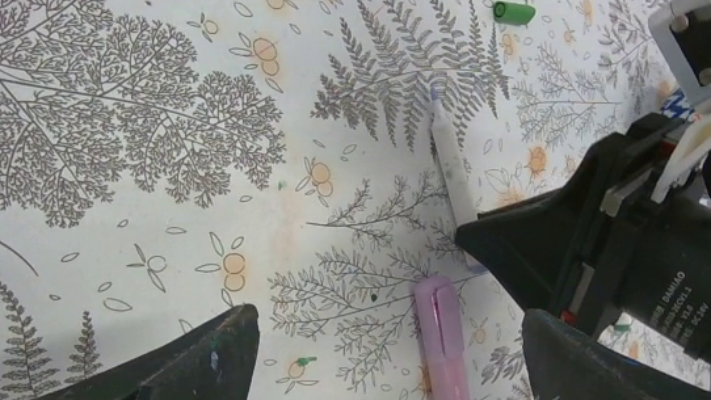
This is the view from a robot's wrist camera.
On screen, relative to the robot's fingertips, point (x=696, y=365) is lower.
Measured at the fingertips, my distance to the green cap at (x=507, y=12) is 26.1 centimeters.
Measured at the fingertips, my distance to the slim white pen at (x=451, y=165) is 17.8 centimeters.
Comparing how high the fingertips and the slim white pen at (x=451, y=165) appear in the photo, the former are lower.
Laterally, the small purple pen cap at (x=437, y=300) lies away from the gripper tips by 2.4 centimeters right.
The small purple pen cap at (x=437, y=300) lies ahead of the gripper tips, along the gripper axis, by 7.9 centimeters.
